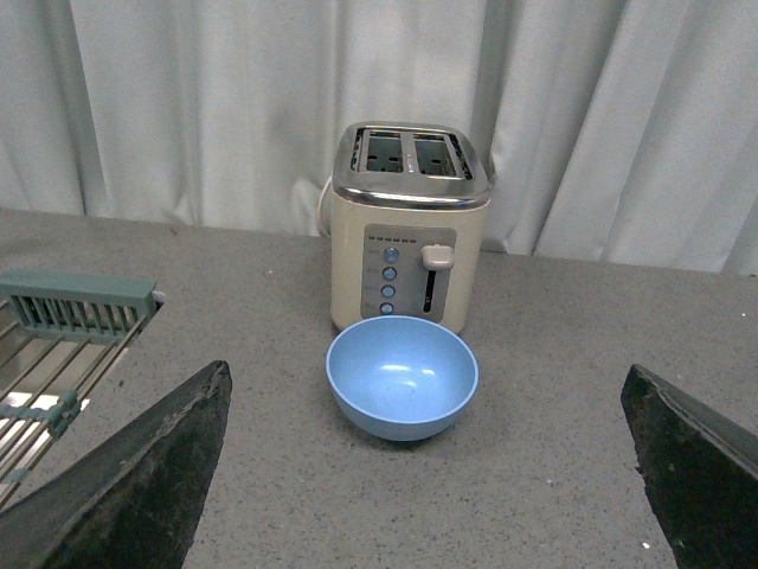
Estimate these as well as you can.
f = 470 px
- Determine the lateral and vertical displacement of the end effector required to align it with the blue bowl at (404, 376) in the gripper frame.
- right by 1.6 centimeters, then down by 24.6 centimeters
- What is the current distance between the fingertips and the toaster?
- 33.8 centimeters
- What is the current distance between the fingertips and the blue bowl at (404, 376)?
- 38.2 centimeters
